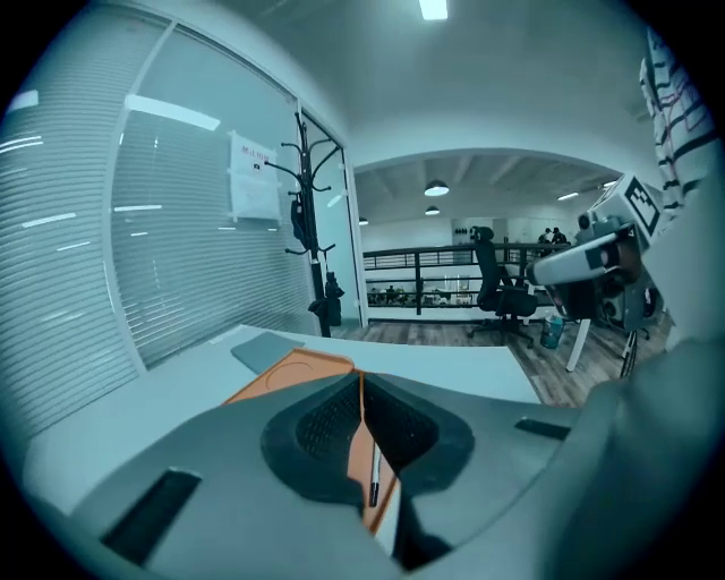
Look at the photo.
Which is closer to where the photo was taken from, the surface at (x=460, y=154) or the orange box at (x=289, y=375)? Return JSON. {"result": "orange box at (x=289, y=375)"}
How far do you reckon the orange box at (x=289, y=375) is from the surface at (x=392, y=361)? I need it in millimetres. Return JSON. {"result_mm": 231}
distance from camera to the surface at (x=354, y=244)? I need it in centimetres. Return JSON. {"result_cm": 204.4}
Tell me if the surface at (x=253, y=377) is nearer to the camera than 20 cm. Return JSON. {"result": false}
